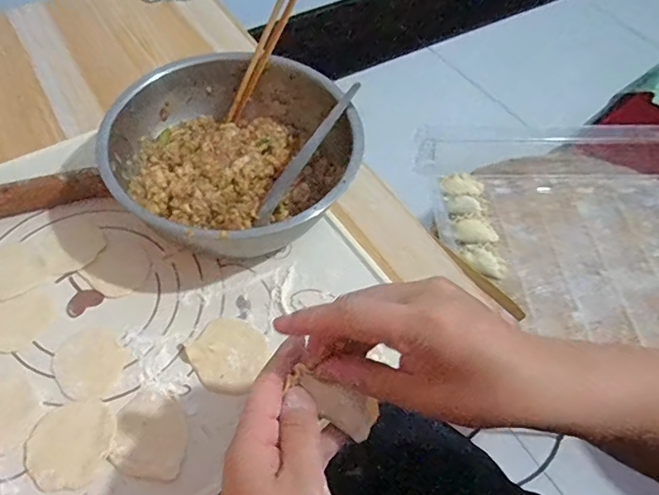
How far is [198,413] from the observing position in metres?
0.379

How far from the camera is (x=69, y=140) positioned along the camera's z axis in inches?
20.61

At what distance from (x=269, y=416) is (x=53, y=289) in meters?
0.270

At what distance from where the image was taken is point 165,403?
14.81 inches

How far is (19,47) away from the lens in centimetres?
60.9

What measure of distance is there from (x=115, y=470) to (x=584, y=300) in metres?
0.507

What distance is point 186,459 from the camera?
36.0 centimetres

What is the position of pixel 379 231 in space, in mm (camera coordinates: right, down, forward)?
(47, -16, 526)

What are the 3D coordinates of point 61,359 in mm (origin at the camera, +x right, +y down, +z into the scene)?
(-220, 92, 384)

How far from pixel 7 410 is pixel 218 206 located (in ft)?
0.816

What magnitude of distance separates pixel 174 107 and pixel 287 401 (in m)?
0.361

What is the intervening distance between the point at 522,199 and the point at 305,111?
1.035ft

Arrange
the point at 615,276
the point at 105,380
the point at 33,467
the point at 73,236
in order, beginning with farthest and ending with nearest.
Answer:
the point at 615,276 → the point at 73,236 → the point at 105,380 → the point at 33,467

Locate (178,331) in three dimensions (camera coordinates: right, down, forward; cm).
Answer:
(-12.9, 7.1, 41.4)

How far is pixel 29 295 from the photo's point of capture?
1.357 ft

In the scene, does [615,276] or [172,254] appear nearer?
[172,254]

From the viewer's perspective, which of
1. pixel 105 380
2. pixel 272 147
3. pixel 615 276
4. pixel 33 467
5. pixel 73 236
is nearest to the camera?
pixel 33 467

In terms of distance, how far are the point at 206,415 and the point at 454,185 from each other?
424mm

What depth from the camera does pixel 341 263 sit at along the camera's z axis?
1.553ft

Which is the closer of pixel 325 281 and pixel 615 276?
pixel 325 281

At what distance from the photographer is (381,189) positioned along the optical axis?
1.761ft

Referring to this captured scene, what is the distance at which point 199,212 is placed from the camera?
469 millimetres

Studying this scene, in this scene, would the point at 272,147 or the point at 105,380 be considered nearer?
the point at 105,380
